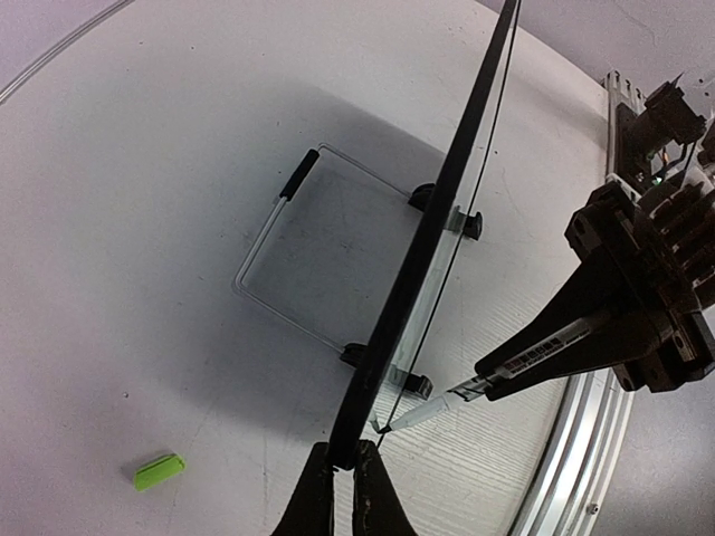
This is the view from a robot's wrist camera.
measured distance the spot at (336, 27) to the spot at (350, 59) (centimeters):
7.1
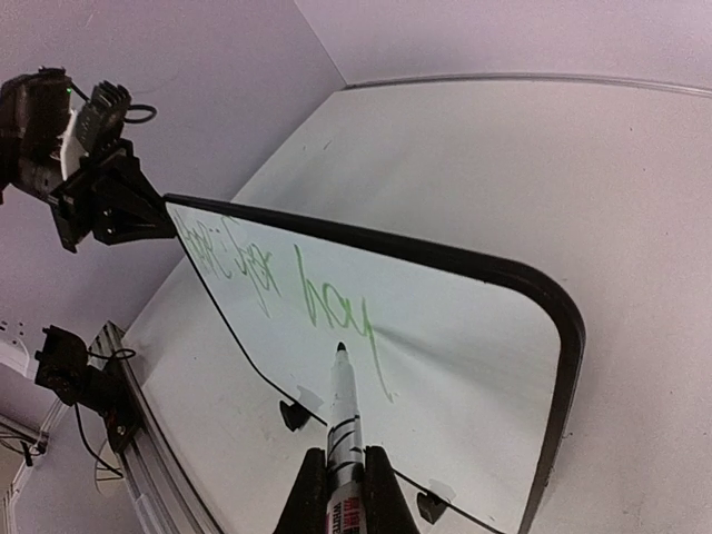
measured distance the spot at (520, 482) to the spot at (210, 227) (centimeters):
21.7
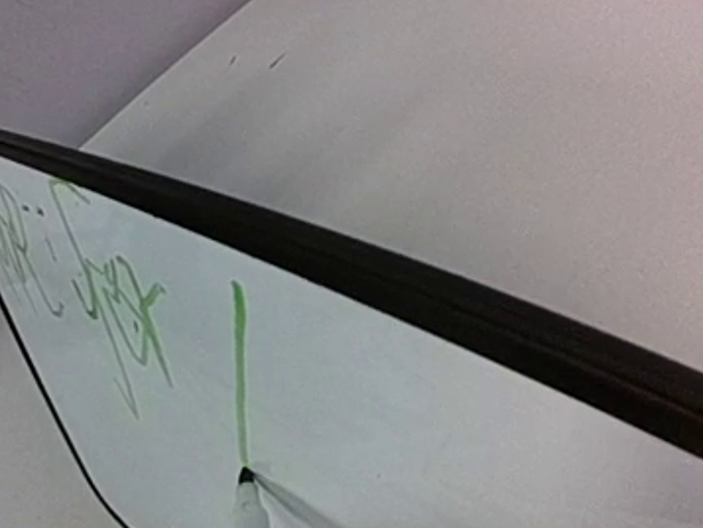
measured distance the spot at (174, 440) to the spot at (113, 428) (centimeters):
5.9
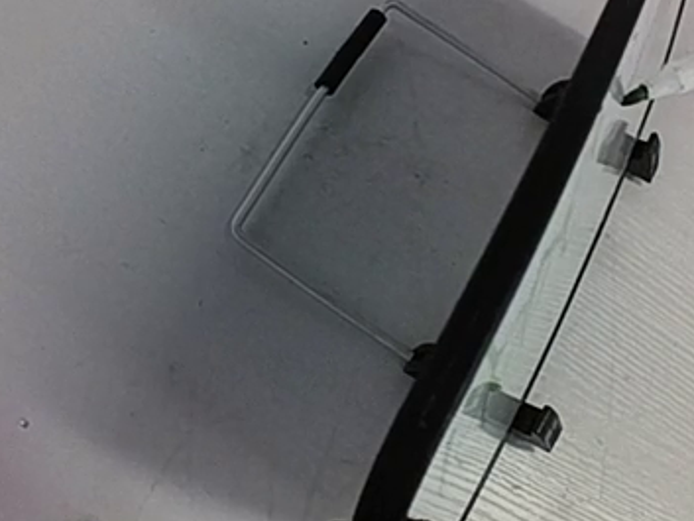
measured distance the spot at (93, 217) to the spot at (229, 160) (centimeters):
6.9
